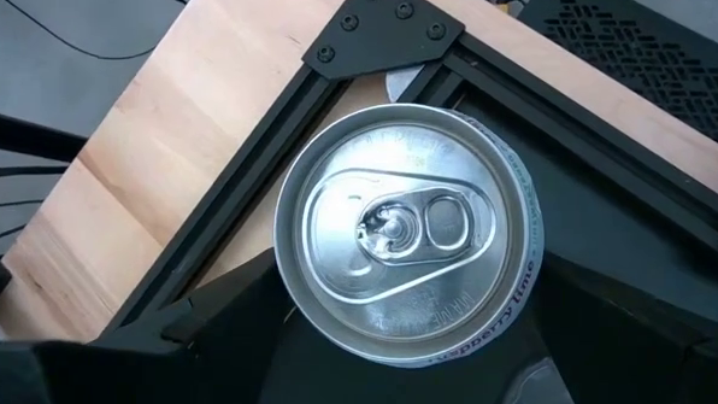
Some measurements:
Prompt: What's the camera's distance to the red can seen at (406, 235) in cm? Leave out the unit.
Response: 9.2

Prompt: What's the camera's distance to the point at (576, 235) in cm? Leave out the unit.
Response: 18.7

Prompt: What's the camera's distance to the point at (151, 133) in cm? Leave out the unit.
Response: 25.4

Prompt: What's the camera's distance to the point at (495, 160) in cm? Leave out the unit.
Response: 9.0

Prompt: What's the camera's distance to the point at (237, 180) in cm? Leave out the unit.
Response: 21.7

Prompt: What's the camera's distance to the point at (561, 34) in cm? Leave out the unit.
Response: 43.9

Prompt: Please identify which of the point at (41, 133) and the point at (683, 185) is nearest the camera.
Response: point at (683, 185)

